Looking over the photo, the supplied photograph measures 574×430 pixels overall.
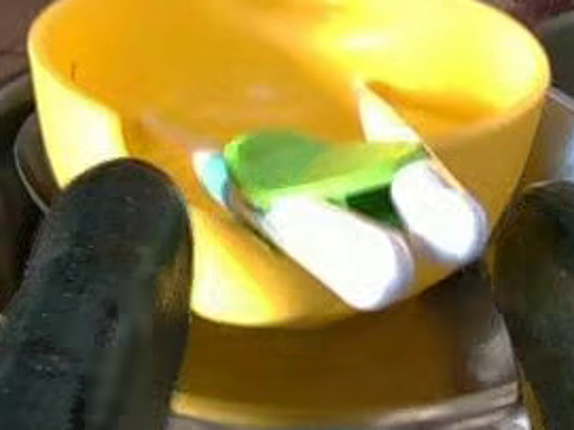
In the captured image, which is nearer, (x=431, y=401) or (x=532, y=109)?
(x=431, y=401)

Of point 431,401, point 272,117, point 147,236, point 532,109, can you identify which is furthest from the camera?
point 272,117

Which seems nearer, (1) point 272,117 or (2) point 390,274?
(2) point 390,274

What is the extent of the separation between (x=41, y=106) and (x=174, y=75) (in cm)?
6.2

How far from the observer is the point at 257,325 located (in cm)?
15.5

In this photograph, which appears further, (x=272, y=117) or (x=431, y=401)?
(x=272, y=117)

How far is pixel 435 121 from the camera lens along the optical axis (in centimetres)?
22.0

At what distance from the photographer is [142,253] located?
0.086 meters

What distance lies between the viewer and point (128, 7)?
0.213 m

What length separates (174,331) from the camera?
9.1cm

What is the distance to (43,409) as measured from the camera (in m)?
0.062

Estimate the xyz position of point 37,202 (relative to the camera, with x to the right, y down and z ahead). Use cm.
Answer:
(-5.7, -0.3, 19.3)

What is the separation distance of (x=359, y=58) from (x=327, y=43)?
0.034 feet

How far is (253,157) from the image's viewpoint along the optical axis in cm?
13.7

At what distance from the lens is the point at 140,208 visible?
0.306ft

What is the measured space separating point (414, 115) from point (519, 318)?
13.2 cm

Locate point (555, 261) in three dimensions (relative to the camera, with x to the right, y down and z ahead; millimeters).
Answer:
(28, 5, 89)

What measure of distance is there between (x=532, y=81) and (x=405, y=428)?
0.083 meters

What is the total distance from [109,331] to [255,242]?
0.267ft

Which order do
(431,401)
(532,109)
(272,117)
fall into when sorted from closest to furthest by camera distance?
(431,401), (532,109), (272,117)

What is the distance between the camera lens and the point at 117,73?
0.210 m

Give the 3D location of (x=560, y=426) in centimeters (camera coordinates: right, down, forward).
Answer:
(2.7, 2.1, 8.4)

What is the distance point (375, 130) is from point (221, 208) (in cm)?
5.1
